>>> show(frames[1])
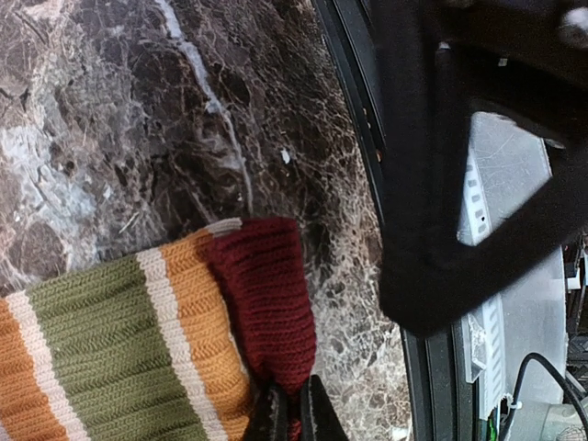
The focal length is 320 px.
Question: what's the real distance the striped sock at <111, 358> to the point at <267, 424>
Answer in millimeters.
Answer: Straight line: 43 mm.

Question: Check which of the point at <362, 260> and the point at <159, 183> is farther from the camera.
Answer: Farther: the point at <362, 260>

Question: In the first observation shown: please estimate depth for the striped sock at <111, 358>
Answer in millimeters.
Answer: Maybe 68 mm.

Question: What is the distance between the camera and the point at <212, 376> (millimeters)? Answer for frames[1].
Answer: 81 mm, roughly.

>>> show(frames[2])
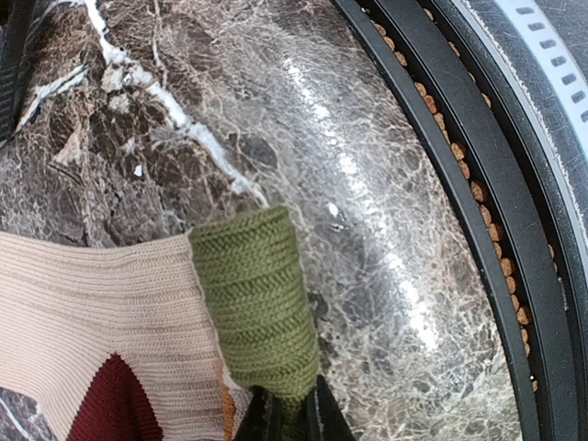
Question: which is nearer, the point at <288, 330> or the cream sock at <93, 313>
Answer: The point at <288, 330> is closer to the camera.

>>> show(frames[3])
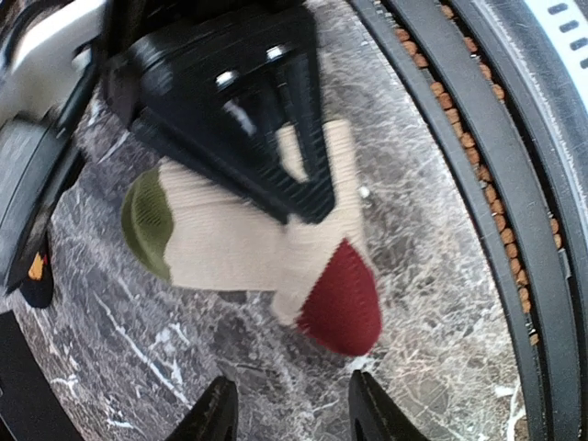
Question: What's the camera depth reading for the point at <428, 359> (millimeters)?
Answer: Around 146 mm.

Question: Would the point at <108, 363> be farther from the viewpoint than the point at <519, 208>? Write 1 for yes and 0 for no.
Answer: 1

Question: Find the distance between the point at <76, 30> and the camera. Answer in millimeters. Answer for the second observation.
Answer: About 111 mm from the camera.

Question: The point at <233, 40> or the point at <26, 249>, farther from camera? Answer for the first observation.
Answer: Looks like the point at <233, 40>.

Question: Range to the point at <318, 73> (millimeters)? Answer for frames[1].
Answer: 132 mm, roughly.

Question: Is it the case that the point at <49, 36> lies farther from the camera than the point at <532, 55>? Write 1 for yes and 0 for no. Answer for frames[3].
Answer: 0

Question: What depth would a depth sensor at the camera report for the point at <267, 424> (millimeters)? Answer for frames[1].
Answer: I'd say 66 mm.

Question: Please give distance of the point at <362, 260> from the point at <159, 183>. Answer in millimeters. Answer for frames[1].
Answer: approx 85 mm

